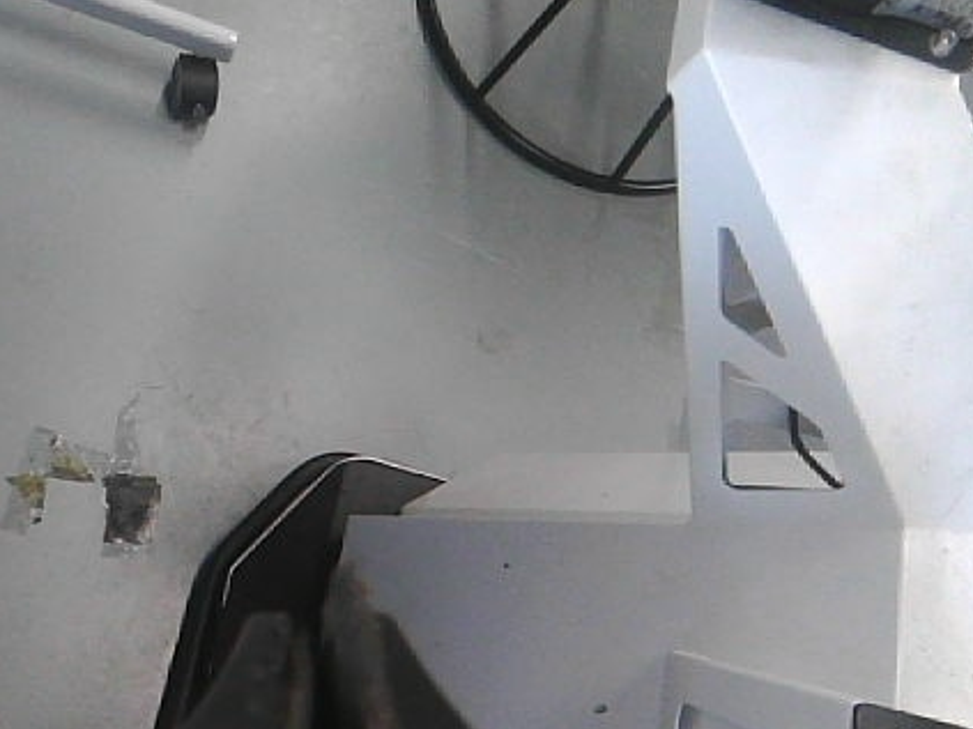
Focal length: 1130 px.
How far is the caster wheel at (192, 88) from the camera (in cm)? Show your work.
Actual size ≈ 6.1 cm
Opposite edges: (192, 56), (192, 120)
Size in pixels = 120 − 56 = 64 px
Depth = focal length × actual size / size in pixels = 1130 × 6.1 / 64 = 107.7 cm
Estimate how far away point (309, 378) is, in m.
1.106
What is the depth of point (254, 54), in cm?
117.3
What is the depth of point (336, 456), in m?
1.070
